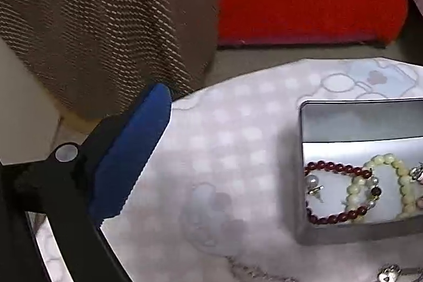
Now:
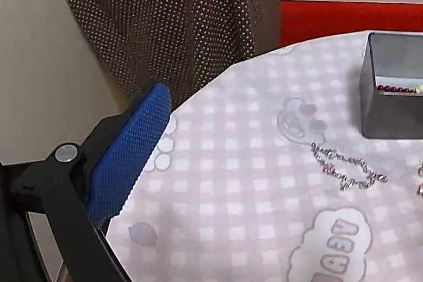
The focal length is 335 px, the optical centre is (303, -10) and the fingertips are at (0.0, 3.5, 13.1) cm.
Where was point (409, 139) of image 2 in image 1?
[360, 242]
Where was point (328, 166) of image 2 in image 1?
out of view
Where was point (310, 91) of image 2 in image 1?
[224, 171]
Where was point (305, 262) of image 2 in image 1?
out of view
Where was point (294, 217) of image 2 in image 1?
out of view
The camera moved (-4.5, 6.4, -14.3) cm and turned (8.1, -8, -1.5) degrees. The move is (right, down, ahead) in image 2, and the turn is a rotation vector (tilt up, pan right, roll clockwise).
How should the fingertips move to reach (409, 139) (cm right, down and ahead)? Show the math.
Match in image 1: (360, 242)
Lens distortion: too large to triangulate
Estimated depth ≈ 30.4 cm
Right of the camera ≈ 10.7 cm
Down from the camera ≈ 15.2 cm
Offset = (right, down, depth) − fingertips = (10.7, 15.2, 30.4) − (0.0, 3.5, 13.1) = (10.7, 11.7, 17.3) cm
Between the fingers? no
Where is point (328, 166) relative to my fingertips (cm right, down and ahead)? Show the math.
Match in image 1: out of view, so can't triangulate
Estimated depth ≈ 27.7 cm
Right of the camera ≈ 2.3 cm
Down from the camera ≈ 16.2 cm
Offset = (right, down, depth) − fingertips = (2.3, 16.2, 27.7) − (0.0, 3.5, 13.1) = (2.3, 12.7, 14.6) cm
Between the fingers? no
